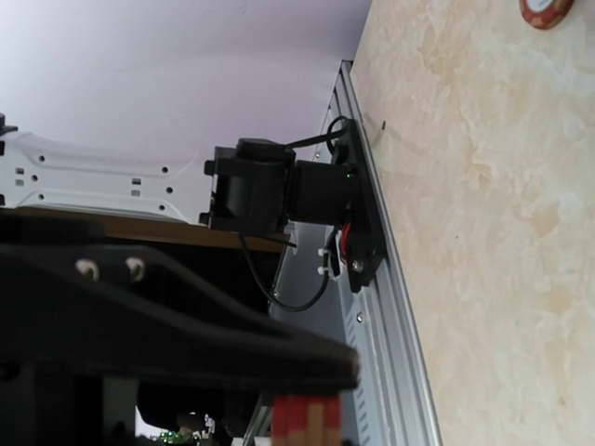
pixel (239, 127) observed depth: 68.5 cm
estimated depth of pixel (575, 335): 17.5 cm
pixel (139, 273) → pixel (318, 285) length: 48.8 cm
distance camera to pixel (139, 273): 12.2 cm
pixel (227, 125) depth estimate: 68.2 cm
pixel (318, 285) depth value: 60.0 cm
